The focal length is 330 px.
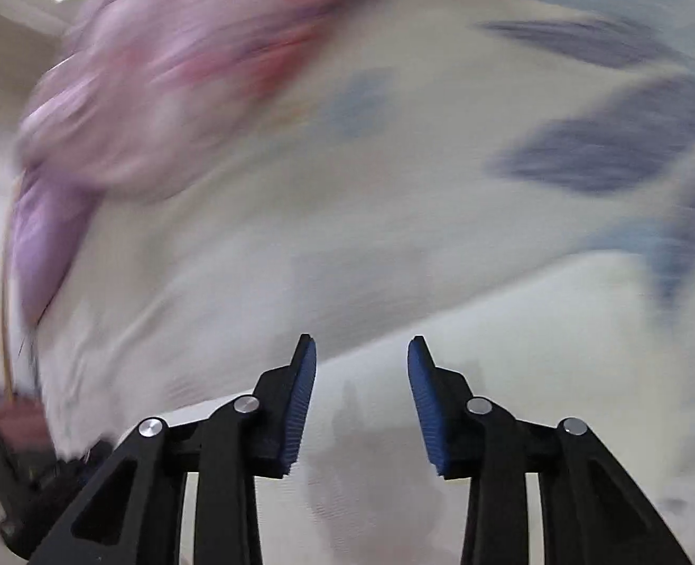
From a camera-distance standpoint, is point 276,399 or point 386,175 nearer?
point 276,399

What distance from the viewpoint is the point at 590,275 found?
0.365 feet

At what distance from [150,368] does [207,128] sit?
0.632 feet

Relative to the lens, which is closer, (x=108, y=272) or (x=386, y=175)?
(x=386, y=175)

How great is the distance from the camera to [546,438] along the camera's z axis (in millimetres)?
66

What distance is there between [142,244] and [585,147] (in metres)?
0.314

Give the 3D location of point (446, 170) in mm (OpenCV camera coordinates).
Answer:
(45, -50, 136)

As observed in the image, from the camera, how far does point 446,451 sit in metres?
0.068

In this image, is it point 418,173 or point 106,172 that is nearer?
point 418,173

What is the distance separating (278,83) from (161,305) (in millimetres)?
180

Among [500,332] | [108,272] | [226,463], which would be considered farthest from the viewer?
[108,272]

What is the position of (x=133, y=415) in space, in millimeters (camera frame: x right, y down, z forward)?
(-197, 126, 234)

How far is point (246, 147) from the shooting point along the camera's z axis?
0.186 m

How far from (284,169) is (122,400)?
26.4 cm

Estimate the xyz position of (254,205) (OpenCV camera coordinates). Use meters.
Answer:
(-0.055, -0.045, 0.181)

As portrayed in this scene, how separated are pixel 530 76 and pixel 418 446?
0.625 feet

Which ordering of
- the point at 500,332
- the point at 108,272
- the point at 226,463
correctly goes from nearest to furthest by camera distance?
the point at 226,463, the point at 500,332, the point at 108,272

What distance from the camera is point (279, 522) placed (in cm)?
16.4

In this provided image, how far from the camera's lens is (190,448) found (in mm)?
68

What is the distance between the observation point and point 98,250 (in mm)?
275

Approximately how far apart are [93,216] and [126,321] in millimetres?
163

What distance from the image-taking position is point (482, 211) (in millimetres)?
129

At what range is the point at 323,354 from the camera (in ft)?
0.517
